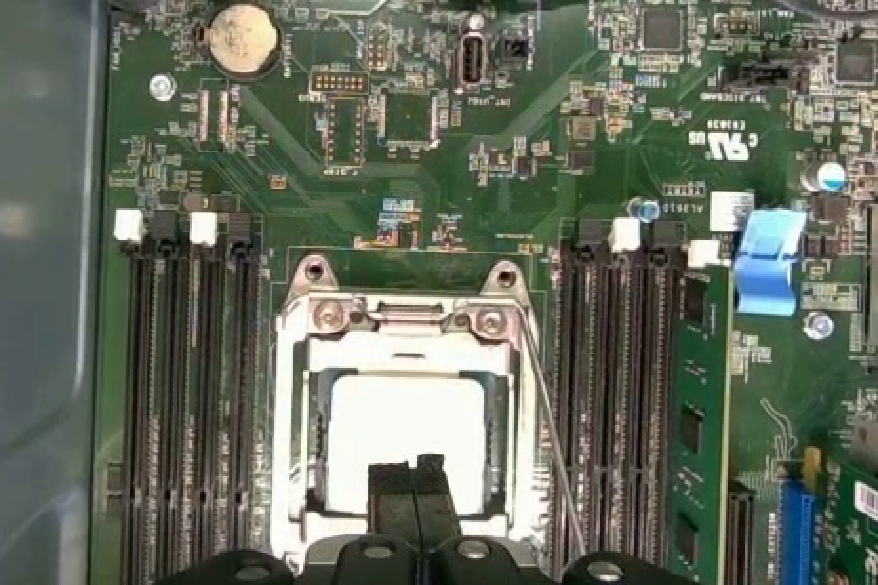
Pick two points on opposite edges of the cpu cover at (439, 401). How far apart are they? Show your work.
True size ≈ 7.9 cm
Edges: (273, 411), (549, 395)
Apparent size = √((549 - 273)² + (411 - 395)²) = 276 px
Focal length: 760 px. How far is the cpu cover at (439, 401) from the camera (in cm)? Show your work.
Distance from the camera = focal length · true size / apparent size = 760 · 7.9 / 276 = 21.8 cm
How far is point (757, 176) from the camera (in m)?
0.221
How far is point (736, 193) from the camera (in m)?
0.221
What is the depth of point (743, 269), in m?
0.217
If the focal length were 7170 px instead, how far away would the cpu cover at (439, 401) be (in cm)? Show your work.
Distance from the camera = focal length · true size / apparent size = 7170 · 7.9 / 276 = 205.2 cm
